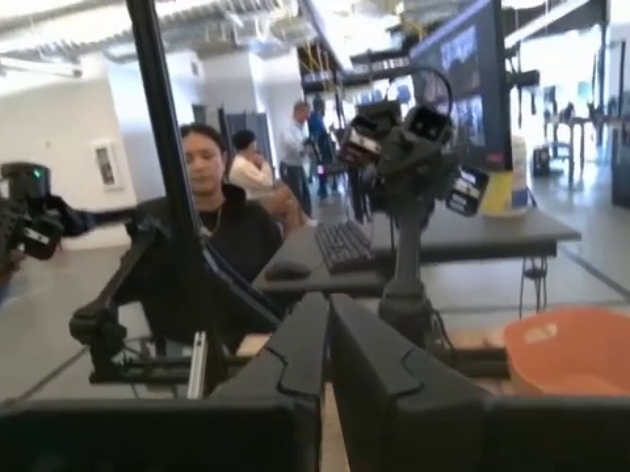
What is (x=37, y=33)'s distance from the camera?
4.05 meters

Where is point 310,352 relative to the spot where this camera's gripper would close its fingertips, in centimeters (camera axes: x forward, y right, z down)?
(-3.8, -0.5, 0.0)

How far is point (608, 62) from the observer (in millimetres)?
4516

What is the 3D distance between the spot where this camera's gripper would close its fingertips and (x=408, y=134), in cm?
41.8

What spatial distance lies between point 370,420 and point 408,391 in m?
0.01

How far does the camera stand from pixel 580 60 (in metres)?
4.66

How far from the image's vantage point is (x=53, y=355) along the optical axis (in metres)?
2.73

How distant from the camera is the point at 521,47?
4897 millimetres

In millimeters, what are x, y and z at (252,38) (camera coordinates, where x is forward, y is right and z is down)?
(4797, -710, -2238)

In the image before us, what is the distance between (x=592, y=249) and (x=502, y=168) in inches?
124.83

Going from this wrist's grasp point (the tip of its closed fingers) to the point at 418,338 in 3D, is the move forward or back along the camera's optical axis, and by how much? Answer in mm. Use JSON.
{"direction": "forward", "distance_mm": 600}

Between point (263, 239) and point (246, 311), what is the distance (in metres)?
0.58

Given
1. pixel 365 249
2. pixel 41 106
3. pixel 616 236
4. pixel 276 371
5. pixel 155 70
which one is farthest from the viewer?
pixel 41 106

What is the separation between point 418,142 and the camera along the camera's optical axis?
18.50 inches

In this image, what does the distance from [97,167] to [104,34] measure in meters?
1.51

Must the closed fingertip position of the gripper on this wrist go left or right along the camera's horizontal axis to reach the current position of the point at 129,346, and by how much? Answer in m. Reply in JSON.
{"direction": "left", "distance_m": 0.395}

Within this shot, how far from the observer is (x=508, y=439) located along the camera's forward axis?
0.04 m

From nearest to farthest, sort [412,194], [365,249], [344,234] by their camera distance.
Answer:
[412,194], [365,249], [344,234]

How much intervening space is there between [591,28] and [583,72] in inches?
17.02

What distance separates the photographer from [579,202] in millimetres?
4776

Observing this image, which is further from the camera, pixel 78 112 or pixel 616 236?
pixel 78 112

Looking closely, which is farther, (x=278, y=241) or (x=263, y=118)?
(x=263, y=118)

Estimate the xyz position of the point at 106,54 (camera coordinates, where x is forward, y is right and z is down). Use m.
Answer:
(4.610, -2.322, -2.031)

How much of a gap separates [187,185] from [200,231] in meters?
0.09

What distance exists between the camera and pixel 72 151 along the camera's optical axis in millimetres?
4822

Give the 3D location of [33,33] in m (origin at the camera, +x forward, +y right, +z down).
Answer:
(4.046, -2.797, -2.018)
